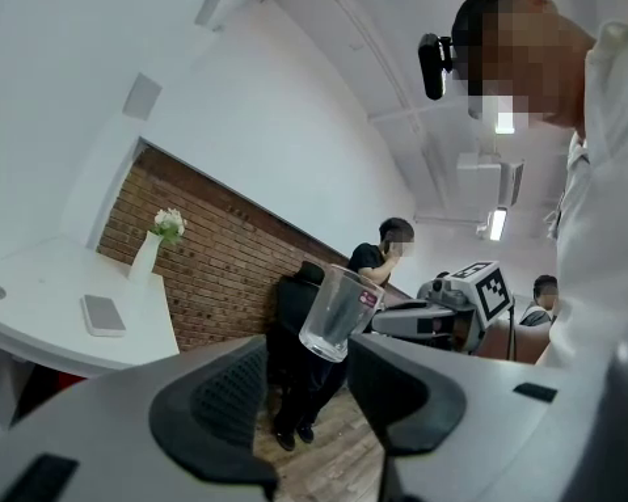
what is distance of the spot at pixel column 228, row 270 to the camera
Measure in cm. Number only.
145.3
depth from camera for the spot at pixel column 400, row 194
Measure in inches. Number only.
124.3
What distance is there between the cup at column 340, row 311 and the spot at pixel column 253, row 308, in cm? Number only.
161.6
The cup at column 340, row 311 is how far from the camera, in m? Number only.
0.203
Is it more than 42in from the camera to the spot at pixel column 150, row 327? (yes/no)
No.
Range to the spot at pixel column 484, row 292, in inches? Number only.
7.7
